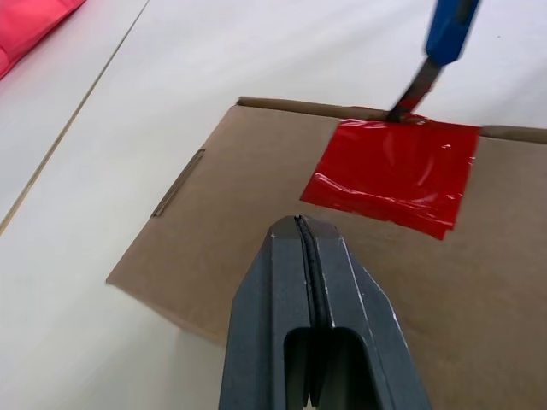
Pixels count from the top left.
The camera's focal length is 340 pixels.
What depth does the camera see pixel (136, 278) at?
11.1 cm.
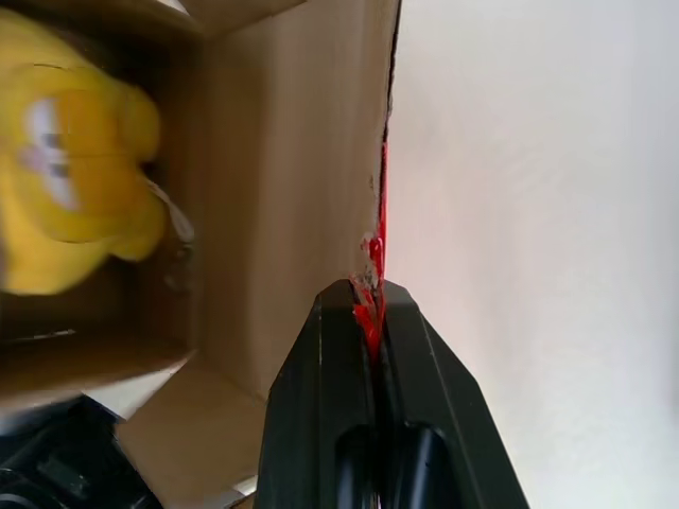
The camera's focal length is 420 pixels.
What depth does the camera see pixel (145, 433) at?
14.0 cm.
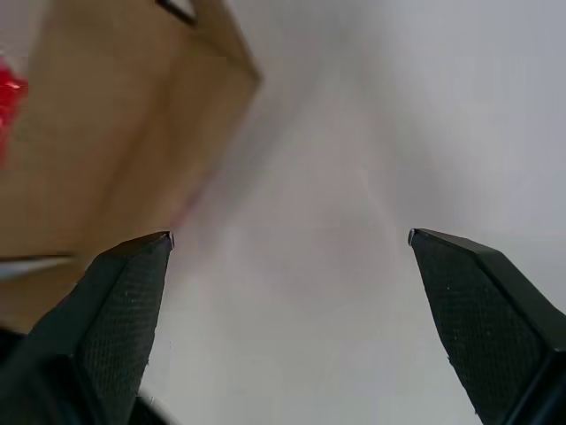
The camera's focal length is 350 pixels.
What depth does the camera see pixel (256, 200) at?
16.2 cm.
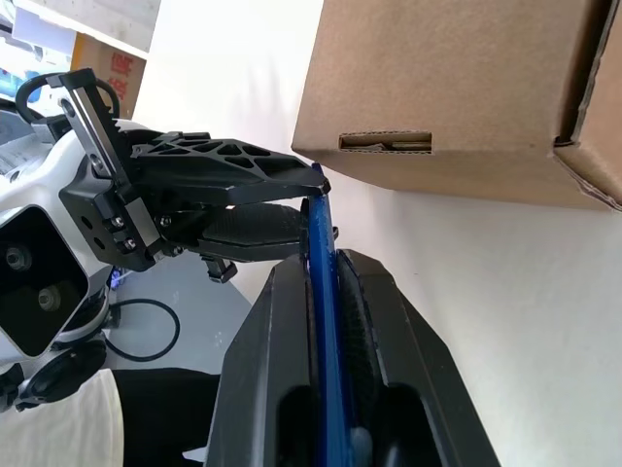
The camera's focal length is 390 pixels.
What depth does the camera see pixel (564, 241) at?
12.9 cm.
